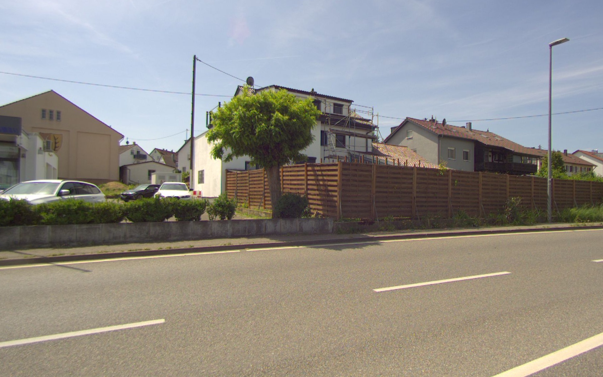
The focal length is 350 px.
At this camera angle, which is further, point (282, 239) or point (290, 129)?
point (290, 129)

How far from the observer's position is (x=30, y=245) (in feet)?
25.7

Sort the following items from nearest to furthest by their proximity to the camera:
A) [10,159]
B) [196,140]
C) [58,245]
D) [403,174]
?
[58,245], [403,174], [10,159], [196,140]

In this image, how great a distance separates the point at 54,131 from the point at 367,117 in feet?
132

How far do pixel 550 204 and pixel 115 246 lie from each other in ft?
61.5

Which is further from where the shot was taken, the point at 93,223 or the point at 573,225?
the point at 573,225

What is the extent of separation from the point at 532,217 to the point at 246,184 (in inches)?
527

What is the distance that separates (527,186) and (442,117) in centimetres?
2877

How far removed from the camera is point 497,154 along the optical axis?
46.0 m

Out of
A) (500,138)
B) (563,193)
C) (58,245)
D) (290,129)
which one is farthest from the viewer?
(500,138)

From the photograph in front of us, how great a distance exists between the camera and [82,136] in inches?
1876

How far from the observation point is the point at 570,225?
14226 millimetres

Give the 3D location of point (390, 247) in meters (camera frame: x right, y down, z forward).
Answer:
(2.21, 1.40, 8.71)

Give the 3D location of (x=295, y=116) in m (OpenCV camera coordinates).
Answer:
(-0.15, -1.99, 10.19)

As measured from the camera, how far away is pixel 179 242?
8.28m

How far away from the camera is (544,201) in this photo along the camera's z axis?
16.2 m

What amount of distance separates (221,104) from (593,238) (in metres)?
12.1

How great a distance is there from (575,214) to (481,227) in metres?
8.22

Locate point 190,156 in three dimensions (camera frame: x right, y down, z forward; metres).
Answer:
(-8.32, -2.31, 26.76)

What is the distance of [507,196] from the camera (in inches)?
597

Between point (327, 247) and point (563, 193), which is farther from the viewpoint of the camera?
point (563, 193)

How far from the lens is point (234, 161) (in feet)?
70.0

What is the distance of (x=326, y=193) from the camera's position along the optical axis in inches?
461
